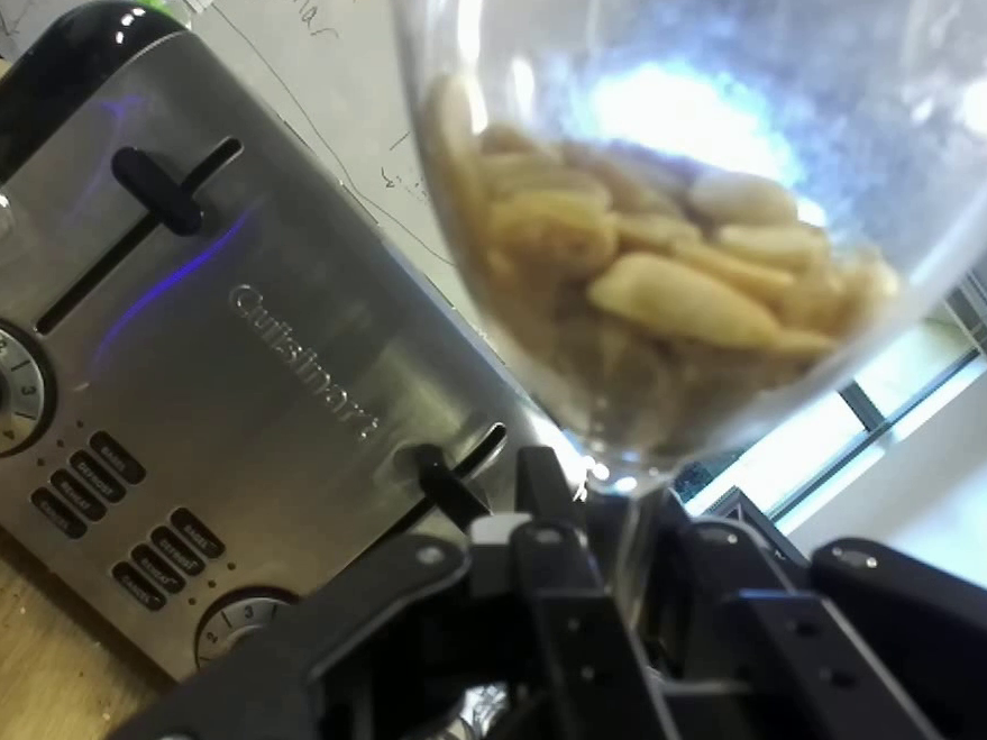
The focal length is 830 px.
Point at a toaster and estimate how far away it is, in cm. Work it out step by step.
Location: (204, 380)
Opposite edges: (12, 536), (352, 200)
Size in the image = √((352 - 12)² + (536 - 200)²) = 478 px
Real size ≈ 17.6 cm
Distance from the camera = focal length · real size / size in the image = 830 · 17.6 / 478 = 30.6 cm
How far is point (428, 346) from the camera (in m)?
0.303
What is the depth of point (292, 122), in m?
1.065
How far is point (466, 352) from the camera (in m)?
0.311
